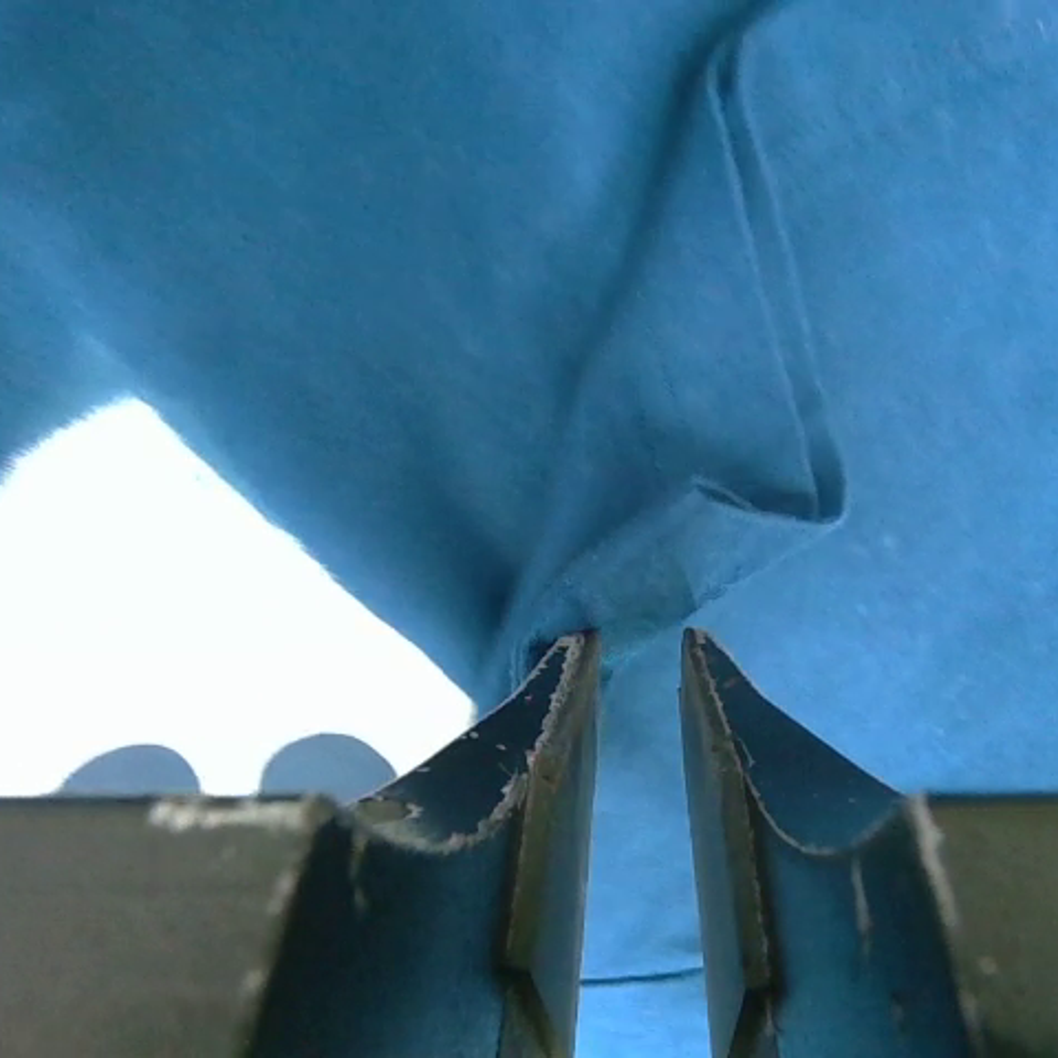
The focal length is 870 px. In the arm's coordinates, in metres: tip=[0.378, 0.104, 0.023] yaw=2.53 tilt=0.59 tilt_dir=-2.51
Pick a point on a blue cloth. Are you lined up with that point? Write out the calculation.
Blue cloth: at (693, 541)
Where the gripper would land: (631, 642)
Gap right in the image ≈ 0.010 m
Gap up in the image ≈ 0.018 m
Image right, in the arm's axes = (cos(yaw), sin(yaw)) = (cos(2.53), sin(2.53)) = (-0.819, 0.574)
Image up, in the arm's axes = (-sin(yaw), cos(yaw)) = (-0.574, -0.819)
Move = gap right × image right + gap up × image up = 0.010 × (-0.819, 0.574) + 0.018 × (-0.574, -0.819) = (-0.019, -0.009) m
New position = tip + move = (0.378, 0.104) + (-0.019, -0.009) = (0.359, 0.095) m
Distance to move = √((-0.019)² + (-0.009)²) = 0.021 m
Lined up (within 0.02 m)? 0.021 ≥ 0.02, so no
